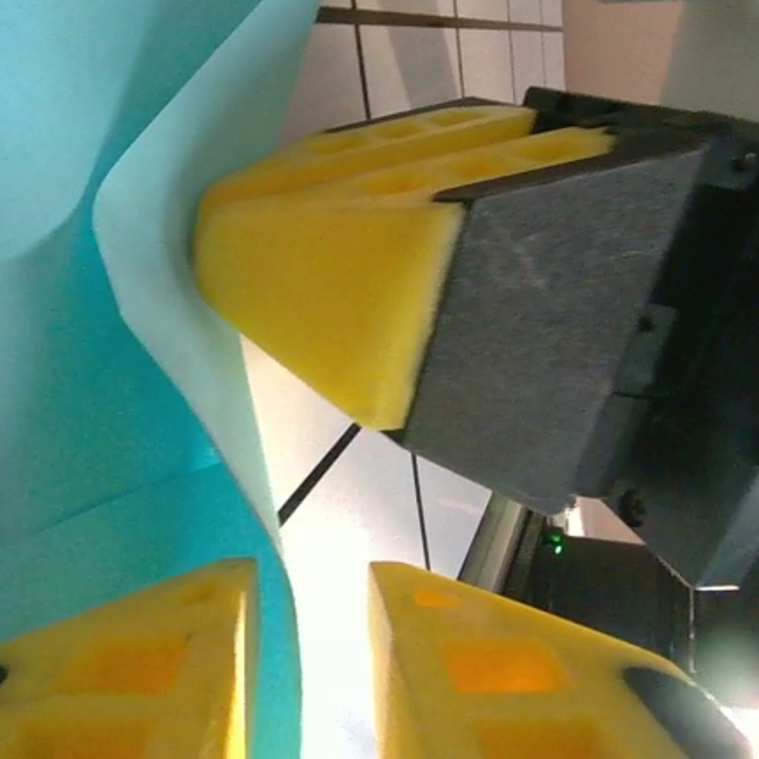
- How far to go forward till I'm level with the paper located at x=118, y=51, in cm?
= 4.4
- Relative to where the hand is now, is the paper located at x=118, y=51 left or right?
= left
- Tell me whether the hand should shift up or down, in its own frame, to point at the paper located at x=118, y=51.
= up
